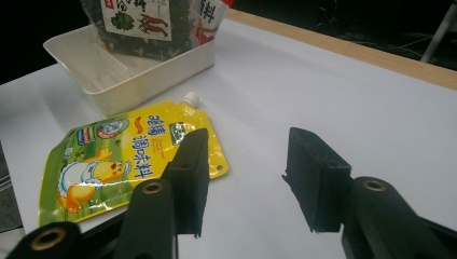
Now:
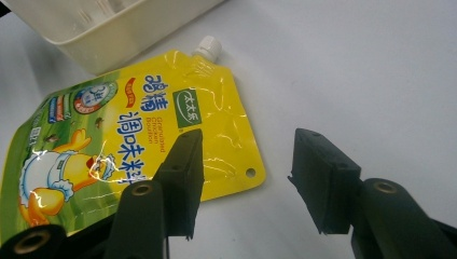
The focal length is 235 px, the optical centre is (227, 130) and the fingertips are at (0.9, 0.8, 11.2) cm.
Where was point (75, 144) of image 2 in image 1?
[101, 156]
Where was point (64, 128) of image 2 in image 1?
[90, 148]
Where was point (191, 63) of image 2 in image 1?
[179, 107]
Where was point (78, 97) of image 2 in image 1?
[100, 129]
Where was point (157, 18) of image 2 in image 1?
[157, 81]
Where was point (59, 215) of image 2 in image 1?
[90, 201]
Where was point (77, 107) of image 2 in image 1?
[99, 134]
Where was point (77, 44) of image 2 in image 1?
[103, 95]
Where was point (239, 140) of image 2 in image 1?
[212, 151]
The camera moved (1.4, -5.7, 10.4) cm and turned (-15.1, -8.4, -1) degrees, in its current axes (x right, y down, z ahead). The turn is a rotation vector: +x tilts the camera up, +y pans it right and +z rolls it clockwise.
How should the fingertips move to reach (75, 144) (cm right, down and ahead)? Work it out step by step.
In image 1: (101, 156)
Lens distortion: small
Corrected for the turn = (101, 156) rotated by (15.1, 8.4, 1) degrees = (142, 92)
Shift in x = 142 - 75 = 67 px
Pixels from centre = 142 - 227 = -85 px
Depth = (focal length × move right - pixels from centre × move ahead) / shift = (235 × 1.4 - (-85) × 10.4) / 67 = (329 - (-884)) / 67 = 1213 / 67 = 18.1 cm
Right of the camera = (x - centre x) × depth / focal length = (75 - 227) × 18.1 / 235 = -11.7 cm
Down from the camera = (y - centre y) × depth / focal length = (144 - 130) × 18.1 / 235 = 1.1 cm
From the fingertips = (right, down, depth) - fingertips = (-11.7, 1.1, 18.1) - (0.9, 0.8, 11.2) = (-12.6, 0.3, 6.9) cm
Between the fingers? no
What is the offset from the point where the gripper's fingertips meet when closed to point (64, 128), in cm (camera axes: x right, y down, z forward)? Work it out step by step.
In image 1: (90, 148)
Lens distortion: small
Corrected for the turn = (90, 148) rotated by (15.1, 8.4, 1) degrees = (131, 84)
Shift in x = 131 - 64 = 67 px
Pixels from centre = 131 - 227 = -96 px
Depth = (focal length × move right - pixels from centre × move ahead) / shift = (235 × 1.4 - (-96) × 10.4) / 67 = (329 - (-998.4)) / 67 = 1327.4 / 67 = 19.8 cm
Right of the camera ≈ -13.9 cm
Down from the camera ≈ -0.1 cm
From the fingertips = (right, down, depth) - fingertips = (-13.9, -0.1, 19.8) - (0.9, 0.8, 11.2) = (-14.8, -0.9, 8.6) cm
Between the fingers? no
